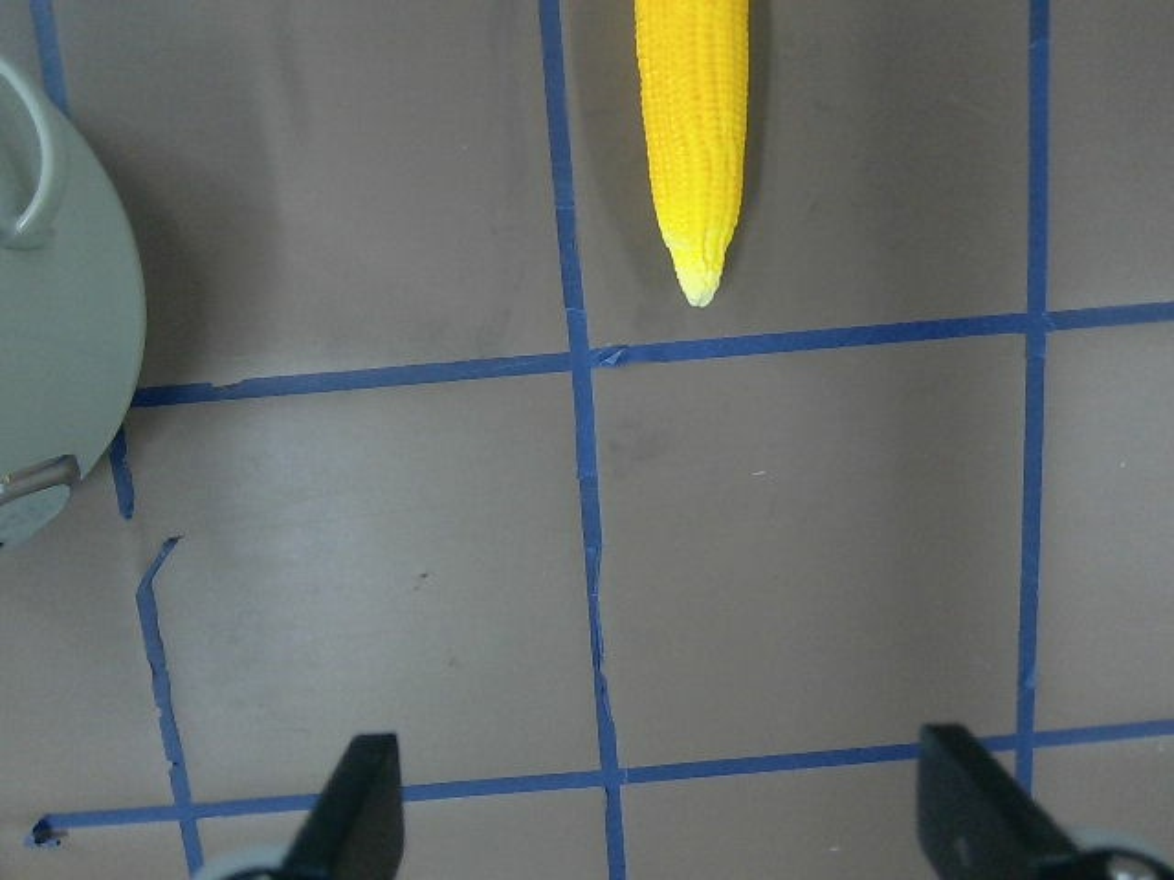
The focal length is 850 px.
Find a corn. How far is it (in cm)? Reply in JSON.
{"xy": [692, 129], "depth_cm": 37.4}
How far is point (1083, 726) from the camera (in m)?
0.48
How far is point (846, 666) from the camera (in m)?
0.47
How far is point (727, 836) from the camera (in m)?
0.49
